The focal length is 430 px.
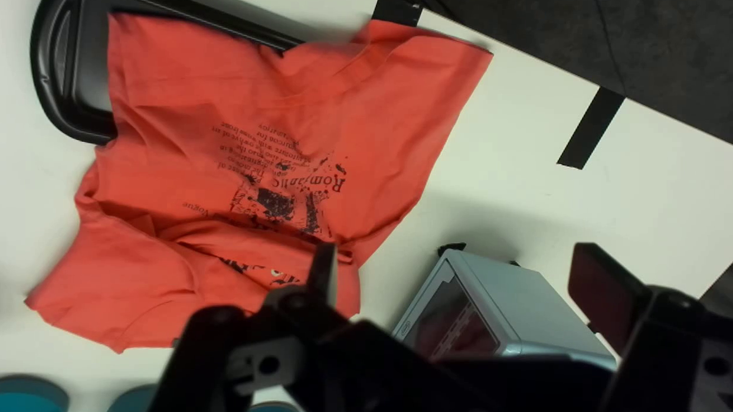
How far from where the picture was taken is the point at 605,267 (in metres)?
0.137

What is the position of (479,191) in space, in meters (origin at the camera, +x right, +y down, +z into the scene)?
(0.156, -0.020, 0.596)

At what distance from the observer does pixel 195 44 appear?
0.401 m

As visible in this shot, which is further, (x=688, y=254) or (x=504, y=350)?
(x=688, y=254)

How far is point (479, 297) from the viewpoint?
52.9cm

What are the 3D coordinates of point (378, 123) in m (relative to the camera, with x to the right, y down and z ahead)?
(0.013, -0.096, 0.498)

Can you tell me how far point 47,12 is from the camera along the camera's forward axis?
35.3 cm

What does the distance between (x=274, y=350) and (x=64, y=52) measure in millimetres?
390

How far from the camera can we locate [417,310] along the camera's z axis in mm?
629

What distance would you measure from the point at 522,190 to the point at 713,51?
132.0 centimetres

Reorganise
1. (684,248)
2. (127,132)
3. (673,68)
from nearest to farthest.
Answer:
(127,132)
(684,248)
(673,68)

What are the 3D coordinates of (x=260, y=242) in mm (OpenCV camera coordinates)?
(-129, 44, 527)

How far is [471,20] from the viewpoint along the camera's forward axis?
1.189 meters

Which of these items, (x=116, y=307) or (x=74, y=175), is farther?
(x=116, y=307)

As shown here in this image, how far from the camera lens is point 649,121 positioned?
605mm

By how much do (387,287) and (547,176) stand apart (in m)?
0.280

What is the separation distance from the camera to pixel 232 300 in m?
0.571

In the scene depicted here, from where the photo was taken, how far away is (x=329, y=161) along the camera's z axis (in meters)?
0.510

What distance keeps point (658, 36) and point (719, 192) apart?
33.88 inches

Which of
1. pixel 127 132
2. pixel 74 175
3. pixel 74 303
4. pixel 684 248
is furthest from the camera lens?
pixel 684 248

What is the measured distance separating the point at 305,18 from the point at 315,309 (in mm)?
380

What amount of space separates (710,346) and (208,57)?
42.0cm

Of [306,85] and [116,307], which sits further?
[116,307]
